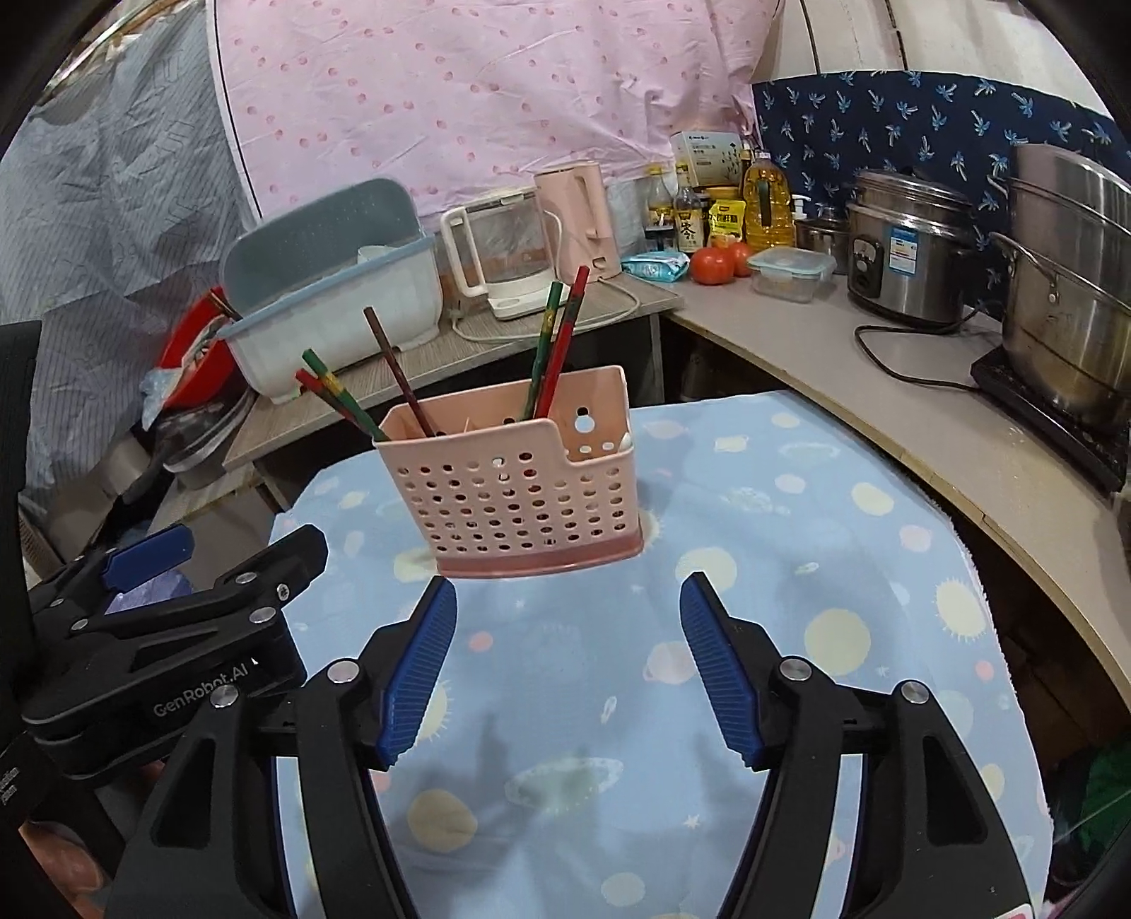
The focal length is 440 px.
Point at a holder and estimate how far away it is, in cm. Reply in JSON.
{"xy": [504, 495], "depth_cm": 31.5}
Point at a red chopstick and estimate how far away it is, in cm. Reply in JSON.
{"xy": [571, 311], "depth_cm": 27.9}
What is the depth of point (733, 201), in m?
0.800
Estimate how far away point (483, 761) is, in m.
0.242
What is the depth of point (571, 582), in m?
0.350
